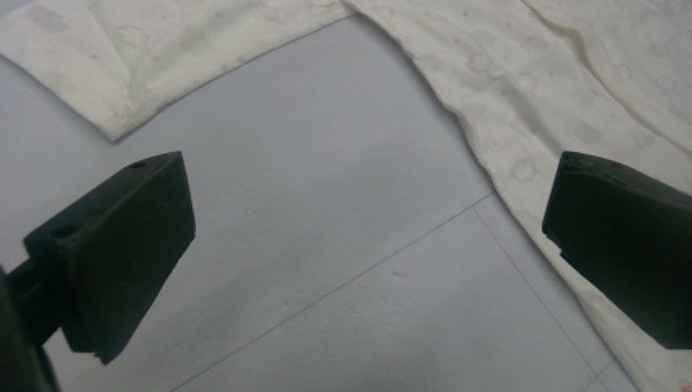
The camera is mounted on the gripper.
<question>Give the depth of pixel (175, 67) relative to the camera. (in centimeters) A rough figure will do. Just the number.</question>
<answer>18</answer>
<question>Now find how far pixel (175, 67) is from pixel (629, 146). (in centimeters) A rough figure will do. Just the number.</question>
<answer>26</answer>
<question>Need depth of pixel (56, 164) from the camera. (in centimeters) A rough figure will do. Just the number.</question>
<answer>15</answer>
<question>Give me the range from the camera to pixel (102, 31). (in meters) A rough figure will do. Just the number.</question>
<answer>0.18</answer>
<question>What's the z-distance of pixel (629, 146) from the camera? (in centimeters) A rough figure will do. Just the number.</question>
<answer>21</answer>
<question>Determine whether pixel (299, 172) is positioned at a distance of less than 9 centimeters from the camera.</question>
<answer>No</answer>
